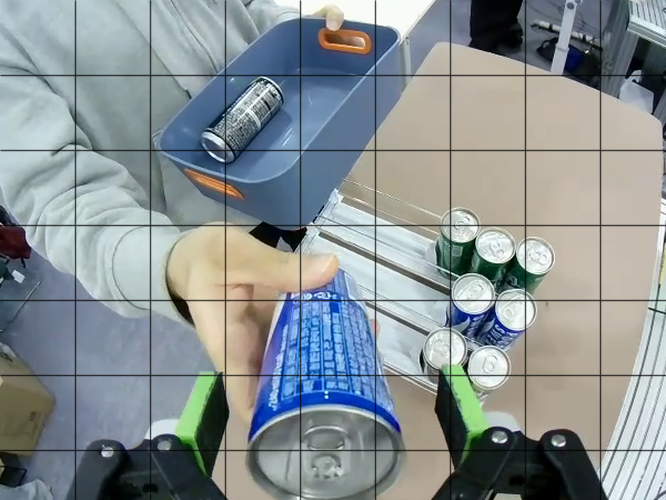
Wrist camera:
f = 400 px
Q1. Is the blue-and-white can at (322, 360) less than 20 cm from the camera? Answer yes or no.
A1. Yes

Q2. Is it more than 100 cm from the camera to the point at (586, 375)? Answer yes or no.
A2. No

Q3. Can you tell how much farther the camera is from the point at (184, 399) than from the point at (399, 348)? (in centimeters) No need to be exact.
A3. 91 cm

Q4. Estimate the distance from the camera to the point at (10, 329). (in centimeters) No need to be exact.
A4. 181 cm

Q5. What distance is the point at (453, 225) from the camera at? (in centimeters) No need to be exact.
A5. 50 cm

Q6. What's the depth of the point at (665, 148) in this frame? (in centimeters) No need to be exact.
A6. 143 cm

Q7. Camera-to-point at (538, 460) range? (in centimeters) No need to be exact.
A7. 9 cm

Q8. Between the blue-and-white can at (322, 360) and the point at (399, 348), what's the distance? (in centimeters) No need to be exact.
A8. 47 cm

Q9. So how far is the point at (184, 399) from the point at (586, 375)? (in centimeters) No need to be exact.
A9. 145 cm

